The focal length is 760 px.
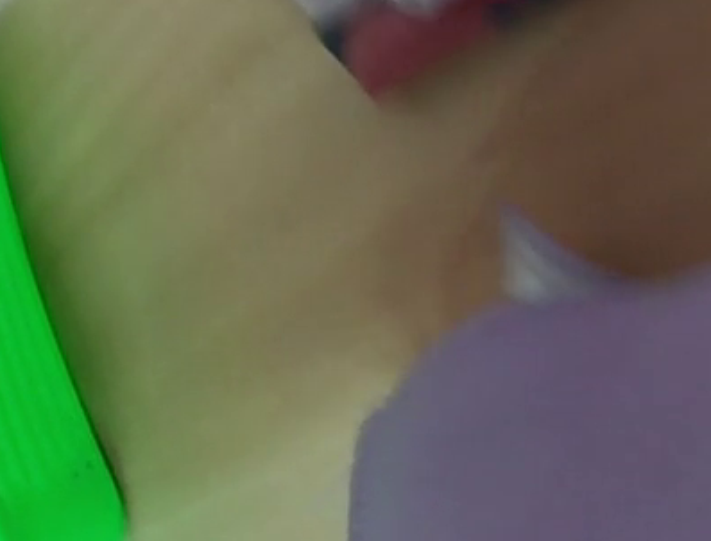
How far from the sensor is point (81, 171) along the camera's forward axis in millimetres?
361

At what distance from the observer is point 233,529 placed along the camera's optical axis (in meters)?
0.305

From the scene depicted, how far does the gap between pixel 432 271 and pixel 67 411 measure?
195 millimetres

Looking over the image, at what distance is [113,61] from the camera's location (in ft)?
1.149

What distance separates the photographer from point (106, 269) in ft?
1.142

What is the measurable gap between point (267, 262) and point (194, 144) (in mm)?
67

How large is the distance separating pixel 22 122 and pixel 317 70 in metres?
0.211

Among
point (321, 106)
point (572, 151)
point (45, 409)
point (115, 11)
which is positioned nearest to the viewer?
point (572, 151)

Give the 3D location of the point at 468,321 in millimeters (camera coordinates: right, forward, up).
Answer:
(37, 243, -16)

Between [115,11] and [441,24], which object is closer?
[441,24]

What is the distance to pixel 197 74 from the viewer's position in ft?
1.042

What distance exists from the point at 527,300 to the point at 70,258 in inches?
9.45

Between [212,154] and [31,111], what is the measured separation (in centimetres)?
15.3

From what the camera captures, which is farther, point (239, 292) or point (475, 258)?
point (239, 292)

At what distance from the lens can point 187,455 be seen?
0.319 meters

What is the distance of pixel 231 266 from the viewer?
30.5 cm

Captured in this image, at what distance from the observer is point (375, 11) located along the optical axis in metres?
0.237

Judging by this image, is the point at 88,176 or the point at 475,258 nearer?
the point at 475,258

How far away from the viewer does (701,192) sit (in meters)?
0.208

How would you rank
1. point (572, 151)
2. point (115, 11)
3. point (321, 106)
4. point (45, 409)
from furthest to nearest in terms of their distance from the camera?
point (115, 11)
point (45, 409)
point (321, 106)
point (572, 151)

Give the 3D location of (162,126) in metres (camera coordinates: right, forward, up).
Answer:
(-0.088, 0.329, 0.065)

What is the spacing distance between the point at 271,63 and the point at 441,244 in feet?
0.350

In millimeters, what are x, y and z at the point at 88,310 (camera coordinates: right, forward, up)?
(-133, 356, -19)
